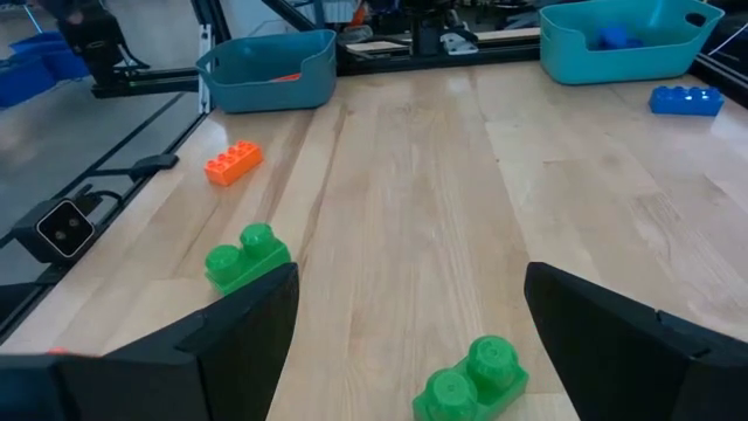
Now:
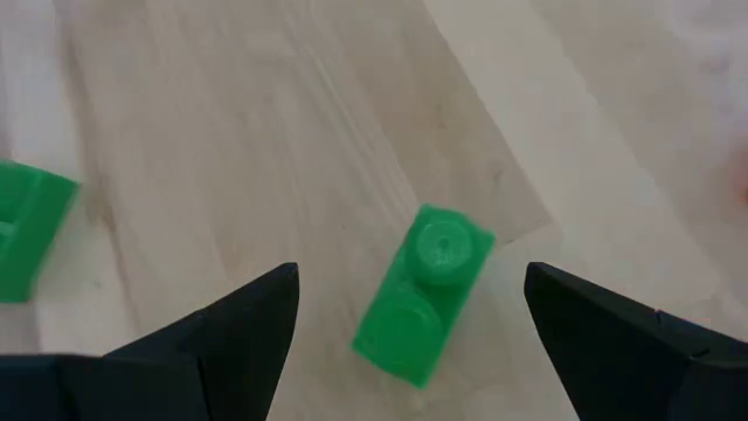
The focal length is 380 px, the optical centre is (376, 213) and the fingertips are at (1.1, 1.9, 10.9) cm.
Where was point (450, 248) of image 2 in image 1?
[496, 355]
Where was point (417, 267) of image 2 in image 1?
[473, 359]
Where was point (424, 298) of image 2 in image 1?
[470, 382]
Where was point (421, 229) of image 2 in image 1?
[481, 342]
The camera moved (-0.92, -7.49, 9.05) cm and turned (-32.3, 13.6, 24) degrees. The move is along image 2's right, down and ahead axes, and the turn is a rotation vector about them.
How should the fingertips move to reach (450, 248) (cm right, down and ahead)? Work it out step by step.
In image 1: (496, 355)
Lens distortion: small
Corrected for the turn = (496, 355) rotated by (32.3, -13.6, -24) degrees = (401, 98)
Shift in y = 98 - 248 = -150 px
Pixels from centre = 98 - 213 = -115 px
Depth = (focal length * move down - pixels from centre * move ahead) / shift = (380 * (-7.49) - (-115) * 9.05) / (-150) = (-2846.2 - (-1040.75)) / (-150) = -1805.45 / (-150) = 12.0 cm
Right of the camera = (x - centre x) * depth / focal length = (450 - 376) * 12.0 / 380 = 2.3 cm
Down from the camera = (y - centre y) * depth / focal length = (248 - 213) * 12.0 / 380 = 1.1 cm
From the fingertips = (right, down, depth) - fingertips = (2.3, 1.1, 12.0) - (1.1, 1.9, 10.9) = (1.2, -0.8, 1.1) cm
Would the fingertips close on that exact spot? maybe
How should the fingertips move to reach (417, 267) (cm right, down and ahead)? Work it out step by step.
In image 1: (473, 359)
Lens distortion: small
Corrected for the turn = (473, 359) rotated by (32.3, -13.6, -24) degrees = (383, 111)
Shift in y = 111 - 267 = -156 px
Pixels from centre = 111 - 213 = -102 px
Depth = (focal length * move down - pixels from centre * move ahead) / shift = (380 * (-7.49) - (-102) * 9.05) / (-156) = (-2846.2 - (-923.1)) / (-156) = -1923.1 / (-156) = 12.3 cm
Right of the camera = (x - centre x) * depth / focal length = (417 - 376) * 12.3 / 380 = 1.3 cm
Down from the camera = (y - centre y) * depth / focal length = (267 - 213) * 12.3 / 380 = 1.7 cm
From the fingertips = (right, down, depth) - fingertips = (1.3, 1.7, 12.3) - (1.1, 1.9, 10.9) = (0.2, -0.2, 1.4) cm
Would the fingertips close on that exact spot? maybe
